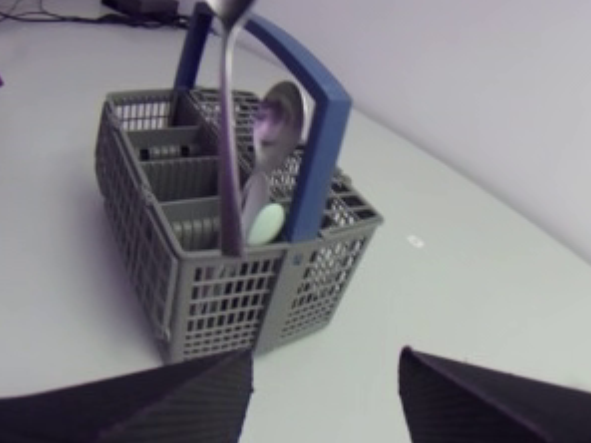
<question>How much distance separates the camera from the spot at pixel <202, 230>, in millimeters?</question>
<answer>About 298 mm.</answer>
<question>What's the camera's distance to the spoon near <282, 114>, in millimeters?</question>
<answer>The spoon near <282, 114> sits about 288 mm away.</answer>
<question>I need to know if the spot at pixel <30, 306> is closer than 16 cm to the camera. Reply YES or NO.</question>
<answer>NO</answer>
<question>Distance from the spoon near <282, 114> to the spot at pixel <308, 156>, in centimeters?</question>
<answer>Somewhere around 6.3 cm.</answer>
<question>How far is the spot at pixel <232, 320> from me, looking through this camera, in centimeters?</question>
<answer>It's about 29.2 cm away.</answer>
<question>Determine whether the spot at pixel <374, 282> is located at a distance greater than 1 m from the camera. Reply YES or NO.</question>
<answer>NO</answer>
